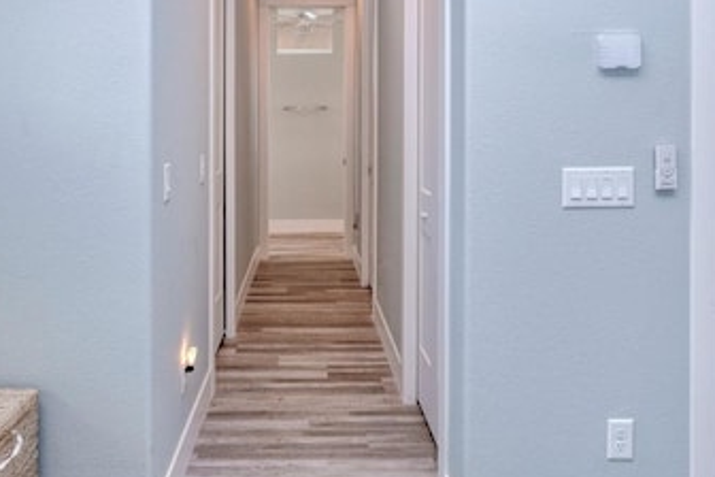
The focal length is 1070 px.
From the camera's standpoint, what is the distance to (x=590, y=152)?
269 centimetres

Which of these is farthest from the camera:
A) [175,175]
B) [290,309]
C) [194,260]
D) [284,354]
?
[290,309]

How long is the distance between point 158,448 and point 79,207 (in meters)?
0.68

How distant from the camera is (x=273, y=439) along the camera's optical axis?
394 centimetres

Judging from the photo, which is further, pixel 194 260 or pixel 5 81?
pixel 194 260

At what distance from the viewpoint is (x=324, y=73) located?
12.2 meters

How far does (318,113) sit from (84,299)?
954cm

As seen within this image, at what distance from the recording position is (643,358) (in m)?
2.71

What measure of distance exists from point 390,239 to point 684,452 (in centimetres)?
288

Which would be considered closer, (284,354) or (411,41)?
(411,41)

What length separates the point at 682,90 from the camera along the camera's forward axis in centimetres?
266

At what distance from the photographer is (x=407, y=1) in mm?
4534

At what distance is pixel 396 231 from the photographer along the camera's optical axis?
508 centimetres

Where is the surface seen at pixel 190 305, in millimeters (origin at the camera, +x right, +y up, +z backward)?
(-576, -232, -3786)

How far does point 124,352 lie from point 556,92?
1.28 meters

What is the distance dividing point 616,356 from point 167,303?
129cm

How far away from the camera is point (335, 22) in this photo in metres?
12.1

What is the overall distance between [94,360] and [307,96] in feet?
31.4

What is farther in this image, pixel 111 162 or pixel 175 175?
pixel 175 175

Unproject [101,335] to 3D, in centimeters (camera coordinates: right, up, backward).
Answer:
(-65, -25, -279)

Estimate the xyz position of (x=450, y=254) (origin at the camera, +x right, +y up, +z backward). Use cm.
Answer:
(25, -4, -288)

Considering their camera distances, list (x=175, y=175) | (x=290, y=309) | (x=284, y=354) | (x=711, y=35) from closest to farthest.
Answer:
1. (x=711, y=35)
2. (x=175, y=175)
3. (x=284, y=354)
4. (x=290, y=309)

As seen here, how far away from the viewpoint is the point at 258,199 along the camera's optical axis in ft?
29.7
